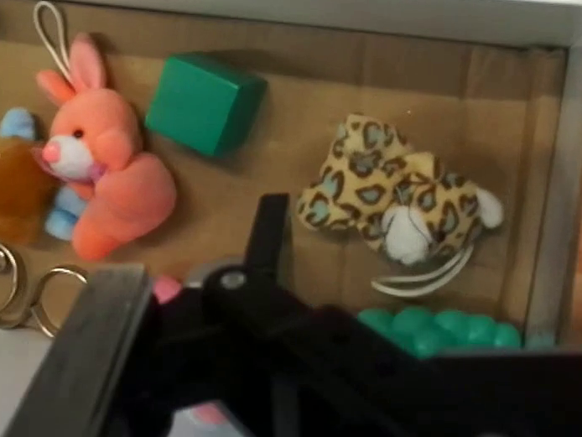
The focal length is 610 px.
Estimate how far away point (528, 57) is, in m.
0.217
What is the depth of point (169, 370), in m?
0.102
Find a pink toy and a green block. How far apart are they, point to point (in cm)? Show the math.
Pink toy: pixel (116, 175), depth: about 24.3 cm
Green block: pixel (209, 96), depth: about 23.1 cm
Difference across the image: about 5.0 cm
Depth difference = 24.3 - 23.1 = 1.2 cm
Total distance = sqrt(difference across the image^2 + depth difference^2) = sqrt(5.0^2 + 1.2^2) = 5.1 cm
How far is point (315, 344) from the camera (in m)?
0.090
